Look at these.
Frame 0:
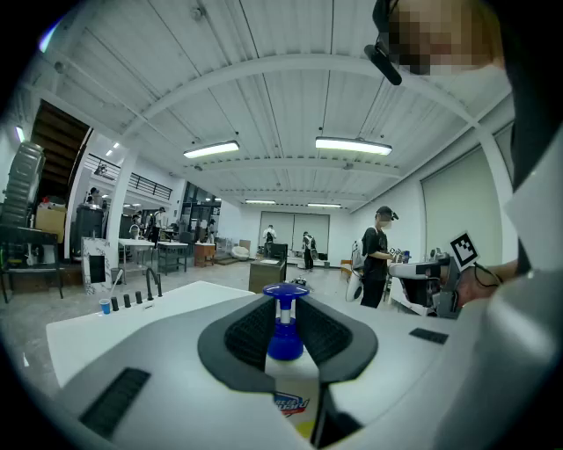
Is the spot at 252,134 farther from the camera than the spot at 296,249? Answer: No
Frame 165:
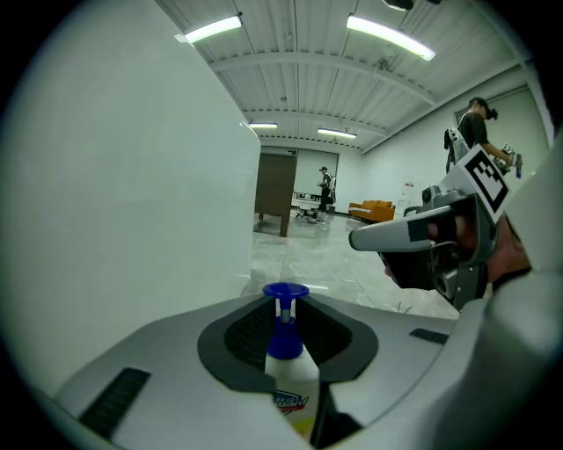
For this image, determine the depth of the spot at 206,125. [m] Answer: 0.17 m
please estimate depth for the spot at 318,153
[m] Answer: 4.49 m
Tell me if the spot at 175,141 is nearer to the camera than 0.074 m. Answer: No
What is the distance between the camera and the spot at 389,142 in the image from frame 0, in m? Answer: 1.73 m
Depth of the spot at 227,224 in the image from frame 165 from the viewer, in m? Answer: 0.32 m
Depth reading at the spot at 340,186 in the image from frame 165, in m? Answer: 4.64 m
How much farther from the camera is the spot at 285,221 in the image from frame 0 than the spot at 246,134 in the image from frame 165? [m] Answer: 5.00 m
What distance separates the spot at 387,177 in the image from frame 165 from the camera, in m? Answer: 3.24 m
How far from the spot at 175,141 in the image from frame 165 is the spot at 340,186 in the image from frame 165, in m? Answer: 5.24 m
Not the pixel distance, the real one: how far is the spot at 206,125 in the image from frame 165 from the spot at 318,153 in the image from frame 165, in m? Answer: 5.22 m
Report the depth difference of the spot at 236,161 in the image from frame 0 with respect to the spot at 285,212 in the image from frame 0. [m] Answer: -2.41 m
